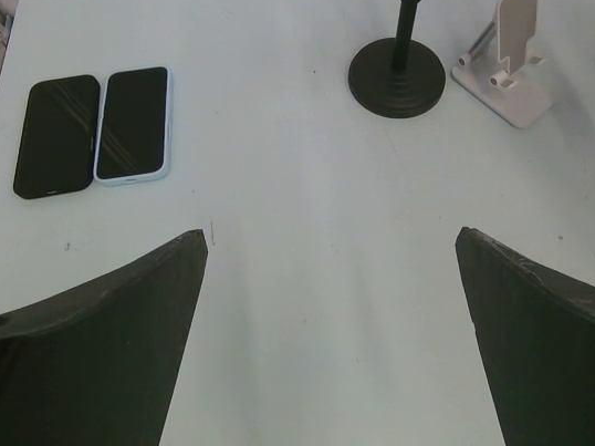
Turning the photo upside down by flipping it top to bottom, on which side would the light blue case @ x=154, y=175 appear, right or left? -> left
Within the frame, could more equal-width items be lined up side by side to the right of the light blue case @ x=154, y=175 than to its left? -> yes
